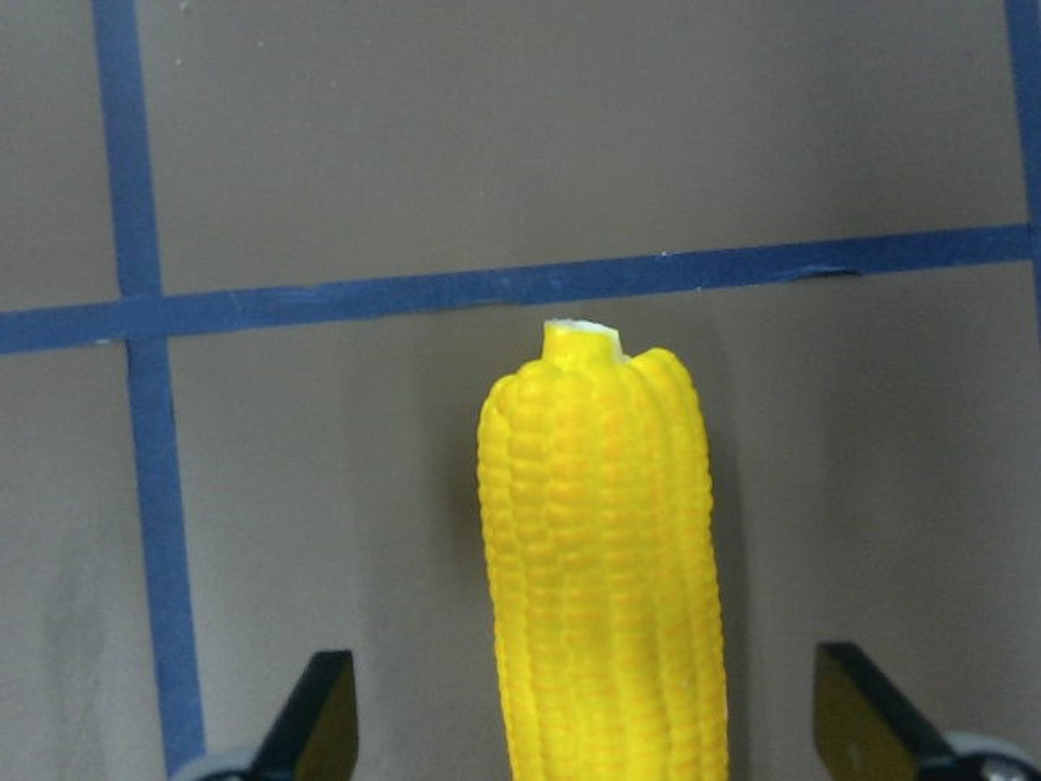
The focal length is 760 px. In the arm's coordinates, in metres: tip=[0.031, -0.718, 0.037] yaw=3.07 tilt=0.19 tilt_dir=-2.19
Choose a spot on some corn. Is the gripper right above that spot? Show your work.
Corn: at (594, 480)
Where the gripper would land: (579, 665)
Offset right in the image ~ 0.002 m
Offset up in the image ~ 0.039 m
Image right, in the arm's axes = (cos(yaw), sin(yaw)) = (cos(3.07), sin(3.07)) = (-0.997, 0.072)
Image up, in the arm's axes = (-sin(yaw), cos(yaw)) = (-0.072, -0.997)
Move = offset right * image right + offset up * image up = 0.002 * (-0.997, 0.072) + 0.039 * (-0.072, -0.997) = (-0.005, -0.039) m
Target = tip + move = (0.031, -0.718) + (-0.005, -0.039) = (0.026, -0.757) m
Length of the move = sqrt((-0.005)**2 + (-0.039)**2) = 0.039 m
Lined up (within 0.02 m)? 0.039 >= 0.02, so no
